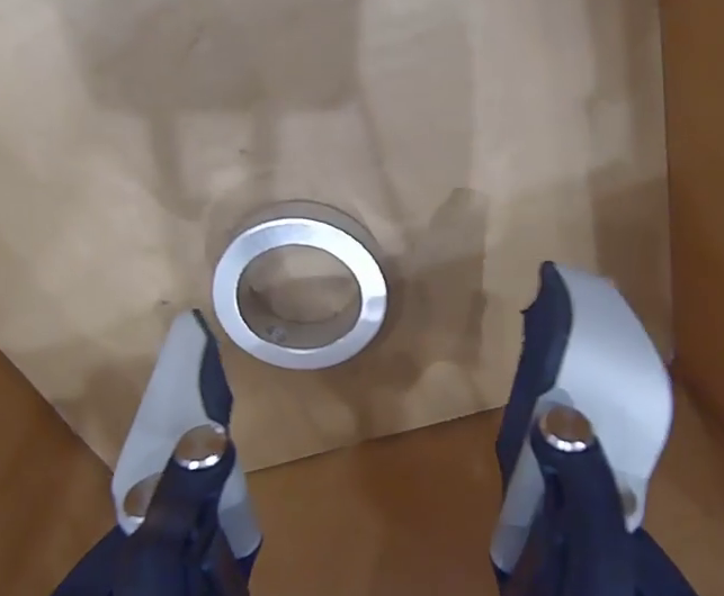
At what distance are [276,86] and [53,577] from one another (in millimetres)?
167

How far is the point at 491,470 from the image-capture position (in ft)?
0.58

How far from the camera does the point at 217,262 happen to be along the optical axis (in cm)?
14.9

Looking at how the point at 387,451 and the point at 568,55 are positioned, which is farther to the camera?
the point at 387,451

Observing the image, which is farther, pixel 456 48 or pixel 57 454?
pixel 57 454

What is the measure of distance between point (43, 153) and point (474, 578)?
166mm

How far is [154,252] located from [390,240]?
0.226 feet

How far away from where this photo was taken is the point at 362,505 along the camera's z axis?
0.18 meters

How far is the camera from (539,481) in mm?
79

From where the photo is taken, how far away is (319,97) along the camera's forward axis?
0.14m

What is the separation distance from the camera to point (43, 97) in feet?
0.45

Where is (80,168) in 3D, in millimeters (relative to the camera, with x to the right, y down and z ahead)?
(-76, -35, 147)

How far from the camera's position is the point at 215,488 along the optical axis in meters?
0.08

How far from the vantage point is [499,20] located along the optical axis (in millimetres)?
127

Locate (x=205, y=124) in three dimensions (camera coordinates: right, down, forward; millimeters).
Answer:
(-41, -45, 141)

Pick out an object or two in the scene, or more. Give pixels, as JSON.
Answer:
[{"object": "silver metal ring", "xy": [298, 295]}]

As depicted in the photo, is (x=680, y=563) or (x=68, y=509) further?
(x=68, y=509)

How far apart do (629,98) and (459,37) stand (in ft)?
0.16
